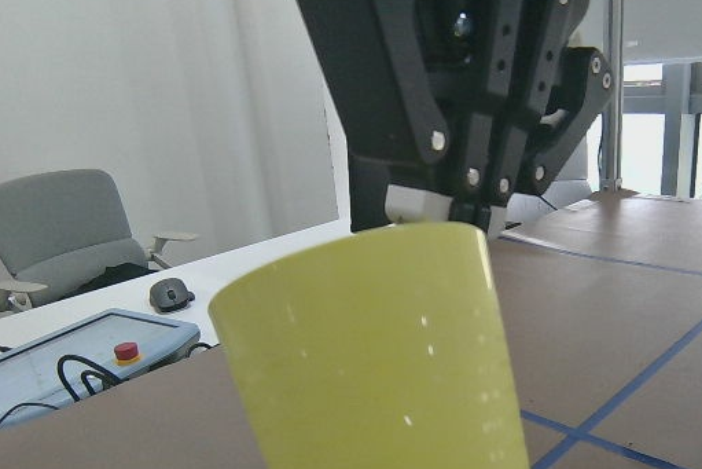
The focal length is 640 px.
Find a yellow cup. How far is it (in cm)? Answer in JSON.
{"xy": [364, 344], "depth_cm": 13.8}
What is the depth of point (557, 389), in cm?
55.8
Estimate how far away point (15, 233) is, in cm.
187.2
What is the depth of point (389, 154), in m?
0.171
